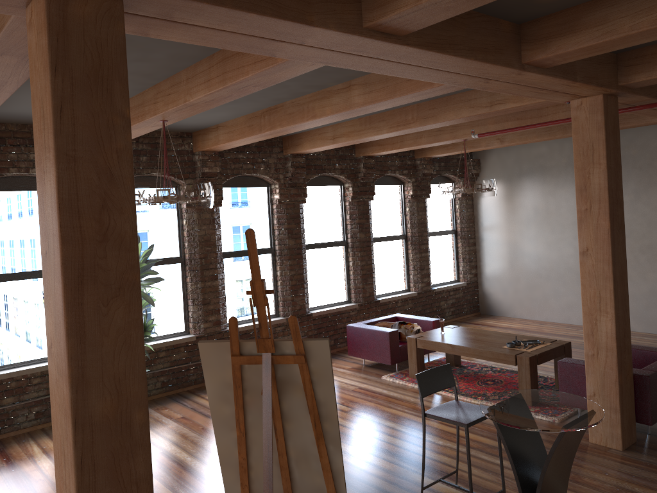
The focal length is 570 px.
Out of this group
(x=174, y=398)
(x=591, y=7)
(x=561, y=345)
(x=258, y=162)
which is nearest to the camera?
(x=591, y=7)

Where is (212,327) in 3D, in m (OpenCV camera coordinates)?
(-1.58, 1.45, 7.74)

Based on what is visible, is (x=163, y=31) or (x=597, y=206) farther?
(x=597, y=206)

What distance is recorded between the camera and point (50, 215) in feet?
7.04

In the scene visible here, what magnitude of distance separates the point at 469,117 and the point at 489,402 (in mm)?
3265

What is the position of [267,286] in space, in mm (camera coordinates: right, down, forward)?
(-910, 996, 8527)

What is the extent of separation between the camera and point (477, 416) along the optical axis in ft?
13.0

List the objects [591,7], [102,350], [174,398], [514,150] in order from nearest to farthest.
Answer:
[102,350] → [591,7] → [174,398] → [514,150]

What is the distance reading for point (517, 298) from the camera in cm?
1088

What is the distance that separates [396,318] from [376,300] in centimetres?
117

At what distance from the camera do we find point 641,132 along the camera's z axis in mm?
9028

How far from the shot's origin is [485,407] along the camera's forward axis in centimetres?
358

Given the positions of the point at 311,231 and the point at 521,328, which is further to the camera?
the point at 521,328

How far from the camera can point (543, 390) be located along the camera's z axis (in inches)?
151

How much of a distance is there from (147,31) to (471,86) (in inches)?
99.7

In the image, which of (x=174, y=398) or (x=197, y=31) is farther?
(x=174, y=398)

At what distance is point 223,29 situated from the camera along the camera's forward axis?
2.67 m

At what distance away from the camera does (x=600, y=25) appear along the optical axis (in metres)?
3.42

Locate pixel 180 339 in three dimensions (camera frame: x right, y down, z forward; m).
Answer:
(-1.93, 1.55, 7.42)

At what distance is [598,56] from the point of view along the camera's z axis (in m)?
4.56

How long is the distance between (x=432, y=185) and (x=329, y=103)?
603 cm

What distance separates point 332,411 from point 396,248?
7485 mm

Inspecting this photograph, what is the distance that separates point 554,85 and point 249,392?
10.6 ft
